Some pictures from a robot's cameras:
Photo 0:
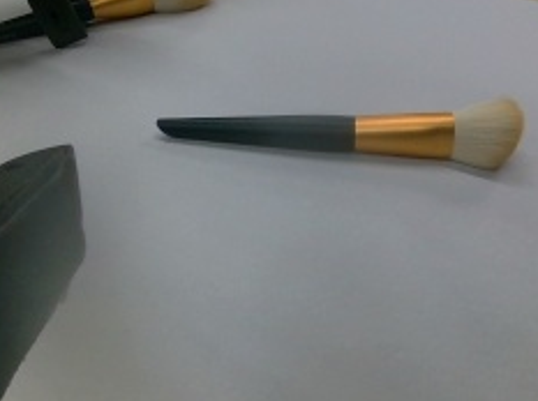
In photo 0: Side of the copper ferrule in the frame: right.
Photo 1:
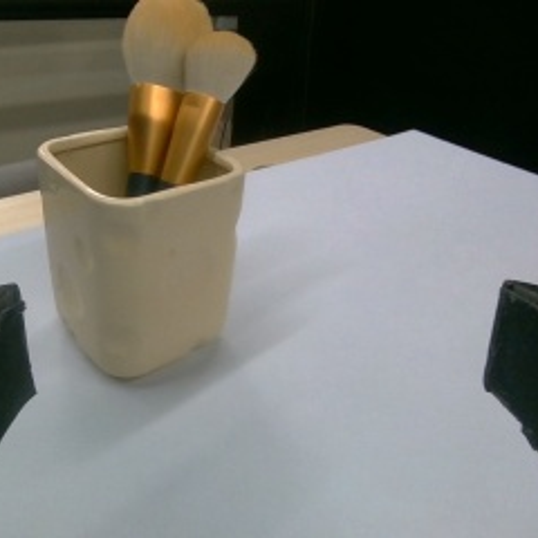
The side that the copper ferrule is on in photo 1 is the left.
